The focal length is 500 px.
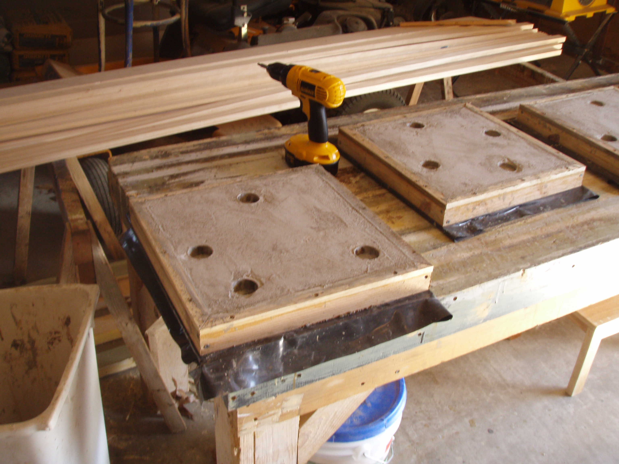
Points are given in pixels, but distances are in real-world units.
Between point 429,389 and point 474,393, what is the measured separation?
173 millimetres

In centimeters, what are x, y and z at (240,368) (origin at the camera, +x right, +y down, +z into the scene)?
(-11, 22, 79)

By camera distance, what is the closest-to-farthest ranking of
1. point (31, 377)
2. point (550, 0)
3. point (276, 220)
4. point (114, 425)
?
1. point (276, 220)
2. point (31, 377)
3. point (114, 425)
4. point (550, 0)

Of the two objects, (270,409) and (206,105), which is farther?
(206,105)

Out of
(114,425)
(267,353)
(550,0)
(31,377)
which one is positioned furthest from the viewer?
(550,0)

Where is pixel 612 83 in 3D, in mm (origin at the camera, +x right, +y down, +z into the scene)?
(1180, -580, 1931)

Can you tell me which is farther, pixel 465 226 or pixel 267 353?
pixel 465 226

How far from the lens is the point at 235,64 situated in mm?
2062

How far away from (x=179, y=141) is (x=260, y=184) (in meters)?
1.79

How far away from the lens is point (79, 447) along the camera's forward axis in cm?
115

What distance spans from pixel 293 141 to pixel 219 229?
419 mm

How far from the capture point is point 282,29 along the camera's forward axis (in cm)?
291

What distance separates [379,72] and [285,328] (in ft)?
5.34

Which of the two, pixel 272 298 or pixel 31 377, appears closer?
pixel 272 298

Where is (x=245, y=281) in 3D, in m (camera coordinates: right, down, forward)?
(-0.11, 0.09, 0.88)

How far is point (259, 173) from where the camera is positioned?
4.29 feet

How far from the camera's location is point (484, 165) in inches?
47.8

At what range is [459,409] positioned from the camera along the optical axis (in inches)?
73.2

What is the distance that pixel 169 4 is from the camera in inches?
121

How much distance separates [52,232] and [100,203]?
78 cm

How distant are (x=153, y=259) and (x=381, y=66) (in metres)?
1.60

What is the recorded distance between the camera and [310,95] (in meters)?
1.21

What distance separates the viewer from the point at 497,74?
5.26 meters
